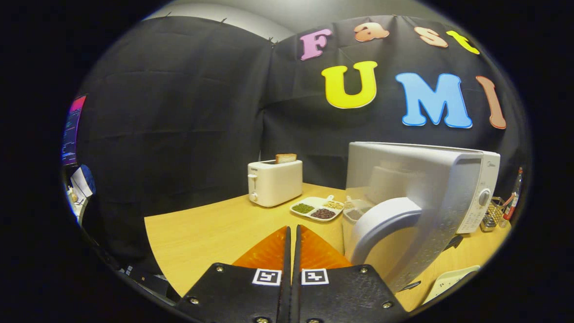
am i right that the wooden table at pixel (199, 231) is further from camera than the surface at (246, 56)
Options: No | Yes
No
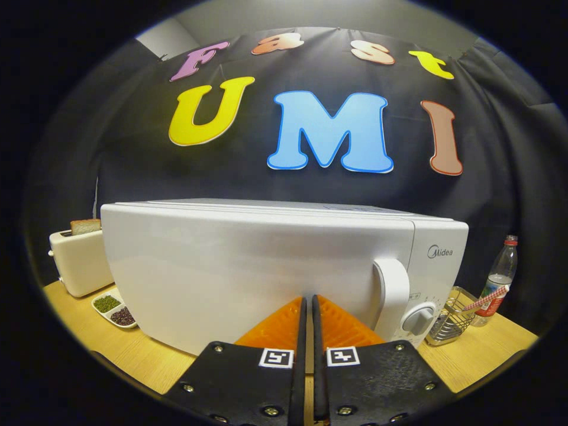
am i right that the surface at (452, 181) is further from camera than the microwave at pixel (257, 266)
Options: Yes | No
Yes
